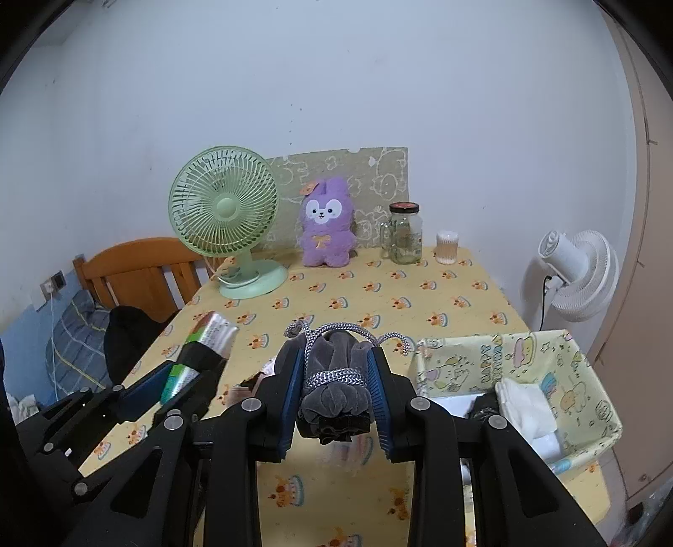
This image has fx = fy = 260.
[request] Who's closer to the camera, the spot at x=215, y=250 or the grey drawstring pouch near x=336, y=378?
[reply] The grey drawstring pouch near x=336, y=378
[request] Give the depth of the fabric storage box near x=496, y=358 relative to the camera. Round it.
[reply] 23 cm
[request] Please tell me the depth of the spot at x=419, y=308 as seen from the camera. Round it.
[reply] 45 cm
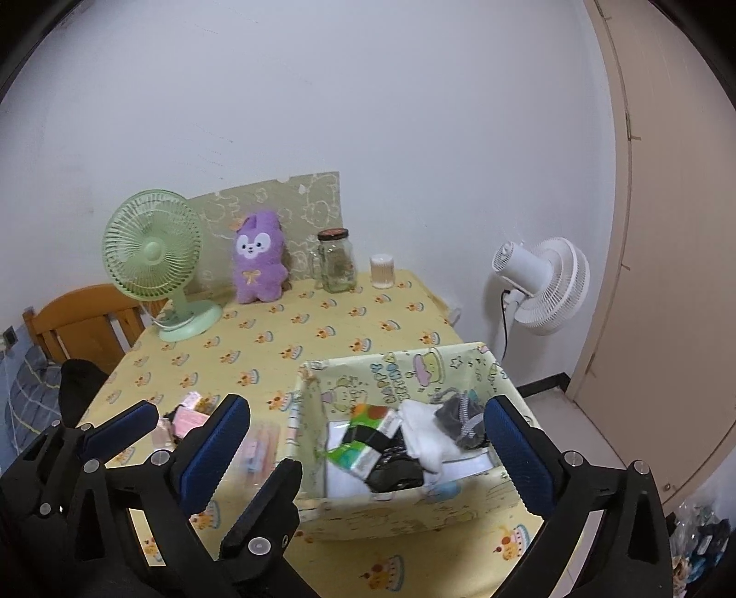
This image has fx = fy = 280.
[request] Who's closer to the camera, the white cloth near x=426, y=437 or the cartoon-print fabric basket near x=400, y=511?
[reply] The cartoon-print fabric basket
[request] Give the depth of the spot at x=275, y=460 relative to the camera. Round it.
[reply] 28 cm
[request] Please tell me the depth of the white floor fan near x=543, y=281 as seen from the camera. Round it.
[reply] 63 cm
